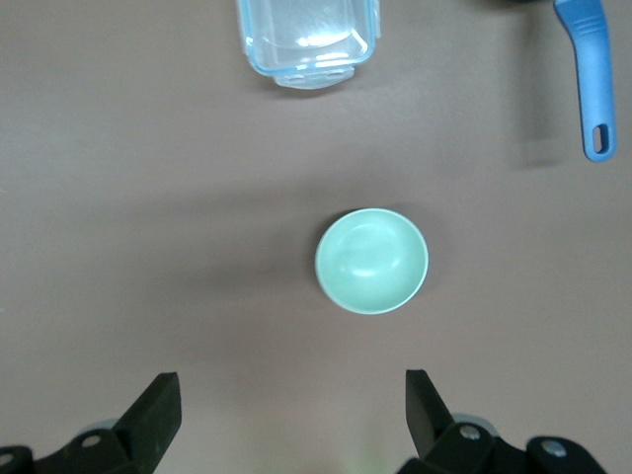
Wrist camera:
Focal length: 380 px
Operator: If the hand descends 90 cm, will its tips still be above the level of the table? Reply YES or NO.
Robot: NO.
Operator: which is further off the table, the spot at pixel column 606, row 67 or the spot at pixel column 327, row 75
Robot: The spot at pixel column 606, row 67.
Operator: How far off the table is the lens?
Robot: 49.7 cm.
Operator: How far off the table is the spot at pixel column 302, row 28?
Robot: 4.9 cm.
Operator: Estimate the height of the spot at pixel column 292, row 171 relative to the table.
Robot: 0.0 cm.
